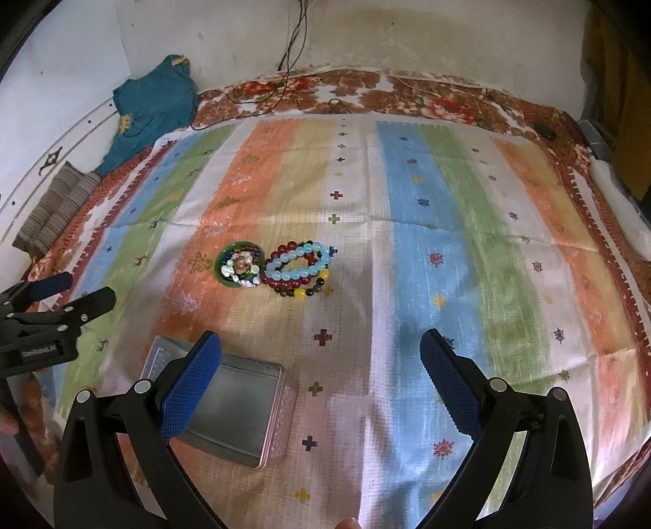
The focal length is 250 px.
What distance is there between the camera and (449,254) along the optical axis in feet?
1.03

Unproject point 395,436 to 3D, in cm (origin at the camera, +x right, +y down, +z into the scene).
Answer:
(6.8, 16.3, 19.3)

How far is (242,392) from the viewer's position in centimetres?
22.8

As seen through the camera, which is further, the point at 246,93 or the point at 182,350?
the point at 246,93

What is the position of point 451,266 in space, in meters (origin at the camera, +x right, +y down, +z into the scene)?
(0.169, 0.000, 0.304)

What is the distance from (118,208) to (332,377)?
63.5 centimetres

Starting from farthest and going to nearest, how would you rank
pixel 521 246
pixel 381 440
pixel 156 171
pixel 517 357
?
1. pixel 156 171
2. pixel 521 246
3. pixel 517 357
4. pixel 381 440

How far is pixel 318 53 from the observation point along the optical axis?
0.68 metres

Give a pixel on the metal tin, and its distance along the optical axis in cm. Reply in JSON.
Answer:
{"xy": [240, 411], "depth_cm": 21.7}

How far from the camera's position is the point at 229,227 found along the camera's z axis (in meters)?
0.38

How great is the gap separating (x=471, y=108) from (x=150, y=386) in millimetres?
927

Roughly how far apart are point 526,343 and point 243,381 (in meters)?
0.34

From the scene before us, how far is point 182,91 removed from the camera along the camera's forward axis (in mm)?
711

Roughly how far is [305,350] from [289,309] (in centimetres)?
5.5

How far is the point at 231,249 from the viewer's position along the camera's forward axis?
0.35m

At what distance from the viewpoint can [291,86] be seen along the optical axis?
28.91 inches

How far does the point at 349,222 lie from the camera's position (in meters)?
0.35

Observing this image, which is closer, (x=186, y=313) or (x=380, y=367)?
(x=380, y=367)
